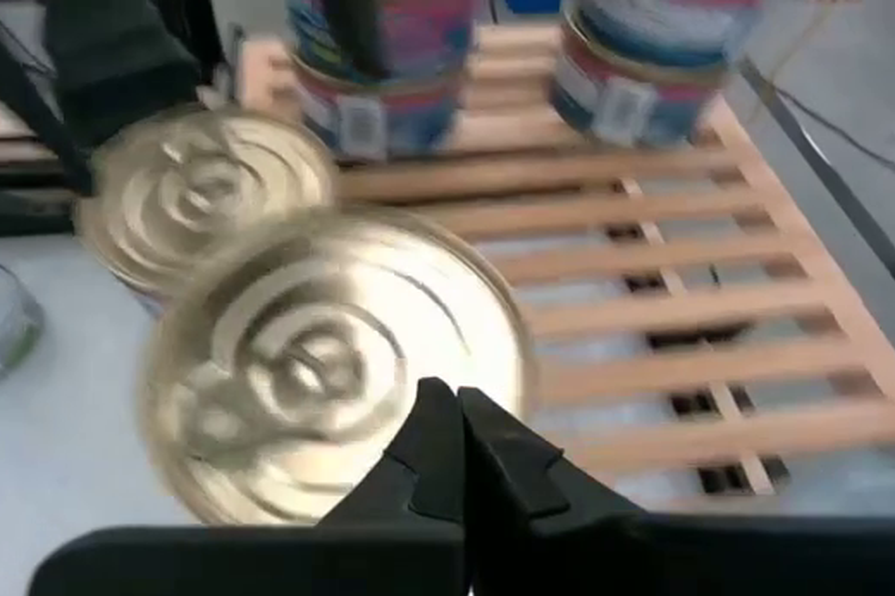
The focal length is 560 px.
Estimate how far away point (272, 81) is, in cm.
28.9
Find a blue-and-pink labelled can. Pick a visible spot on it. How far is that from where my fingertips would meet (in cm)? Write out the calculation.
Where the fingertips would meet: pixel (456, 406), depth ≈ 10.9 cm
Blue-and-pink labelled can: pixel (625, 100), depth ≈ 24.8 cm
Forward = object depth - fingertip depth = 24.8 - 10.9 = 13.9 cm
Right of the fingertips ≈ 9.0 cm
Down from the fingertips ≈ -11.3 cm
Straight-line distance = sqrt(forward^2 + right^2 + down^2) = sqrt(13.9^2 + 9.0^2 + (-11.3)^2) = 20.0 cm
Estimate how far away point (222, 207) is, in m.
0.187
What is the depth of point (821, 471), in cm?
18.8
